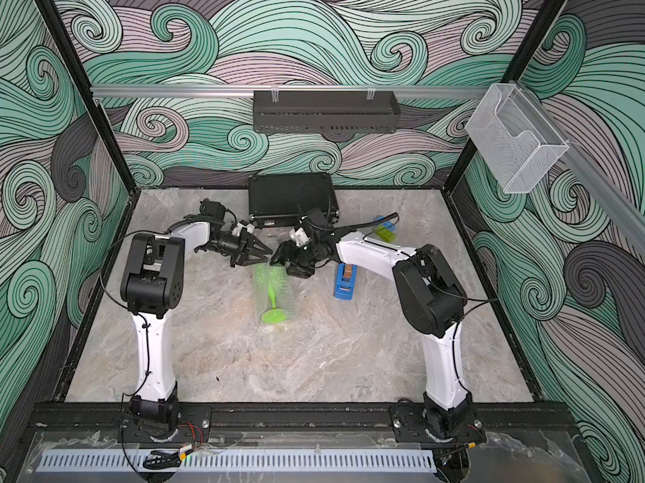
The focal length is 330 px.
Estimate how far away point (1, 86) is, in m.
0.686
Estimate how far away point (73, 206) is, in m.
0.938
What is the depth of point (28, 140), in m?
0.762
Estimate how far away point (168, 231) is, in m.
0.643
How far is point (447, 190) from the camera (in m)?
1.262
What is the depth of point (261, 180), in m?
1.195
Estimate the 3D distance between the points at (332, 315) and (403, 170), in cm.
62.9
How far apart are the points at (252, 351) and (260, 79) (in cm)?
76.1
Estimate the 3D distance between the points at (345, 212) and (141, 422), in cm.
82.9
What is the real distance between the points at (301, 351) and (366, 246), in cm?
36.6
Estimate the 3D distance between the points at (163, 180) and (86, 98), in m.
0.379
